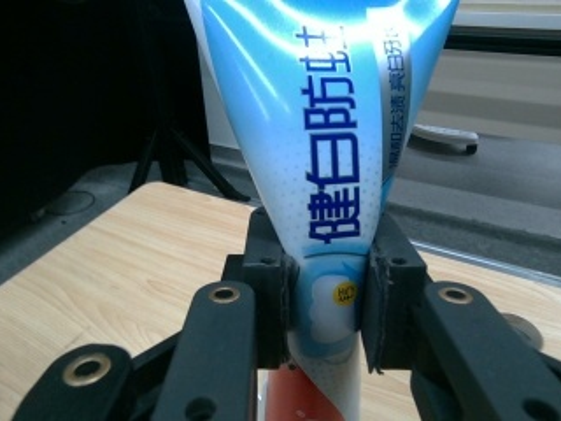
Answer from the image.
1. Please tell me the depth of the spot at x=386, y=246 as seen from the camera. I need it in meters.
0.081 m.
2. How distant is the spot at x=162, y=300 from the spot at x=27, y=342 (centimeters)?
13.9 cm.
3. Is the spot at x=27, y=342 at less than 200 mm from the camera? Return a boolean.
False
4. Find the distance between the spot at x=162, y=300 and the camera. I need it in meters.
0.429 m.
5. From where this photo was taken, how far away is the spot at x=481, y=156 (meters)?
1.819 m.
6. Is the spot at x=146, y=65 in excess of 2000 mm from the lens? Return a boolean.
False
